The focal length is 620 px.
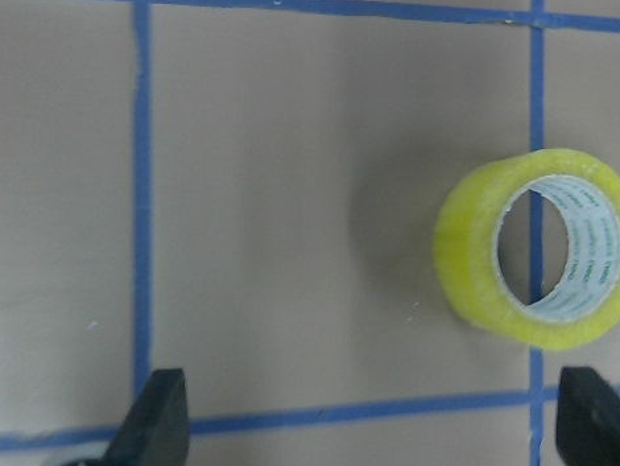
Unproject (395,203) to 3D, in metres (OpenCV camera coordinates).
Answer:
(0.052, -0.018, 0.374)

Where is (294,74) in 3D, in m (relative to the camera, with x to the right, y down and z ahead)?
(-0.009, -0.093, 0.362)

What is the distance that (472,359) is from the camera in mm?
383

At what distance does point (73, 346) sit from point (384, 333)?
0.176 meters

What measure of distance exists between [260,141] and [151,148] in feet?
0.201

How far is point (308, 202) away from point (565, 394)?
0.239 meters

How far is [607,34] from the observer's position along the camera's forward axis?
1.327 feet

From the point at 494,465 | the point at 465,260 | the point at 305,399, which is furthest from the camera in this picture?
the point at 494,465

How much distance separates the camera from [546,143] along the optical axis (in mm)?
396

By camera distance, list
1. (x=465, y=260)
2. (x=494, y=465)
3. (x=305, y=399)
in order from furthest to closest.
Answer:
(x=494, y=465) → (x=305, y=399) → (x=465, y=260)

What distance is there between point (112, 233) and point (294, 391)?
0.448 feet

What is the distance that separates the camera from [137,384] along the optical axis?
342 mm

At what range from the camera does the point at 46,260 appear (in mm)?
334

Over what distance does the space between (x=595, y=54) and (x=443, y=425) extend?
0.854 ft

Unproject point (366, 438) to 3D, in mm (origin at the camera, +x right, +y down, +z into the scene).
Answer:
(34, 123, 368)

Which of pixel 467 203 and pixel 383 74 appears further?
pixel 383 74

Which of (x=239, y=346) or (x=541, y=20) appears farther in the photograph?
(x=541, y=20)

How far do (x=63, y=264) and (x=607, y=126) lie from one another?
0.348 metres

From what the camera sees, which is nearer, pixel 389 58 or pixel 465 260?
pixel 465 260

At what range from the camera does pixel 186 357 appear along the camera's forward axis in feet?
1.141

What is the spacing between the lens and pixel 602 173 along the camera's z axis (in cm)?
34.8

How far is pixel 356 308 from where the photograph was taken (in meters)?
0.368

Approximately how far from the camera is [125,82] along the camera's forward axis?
344mm
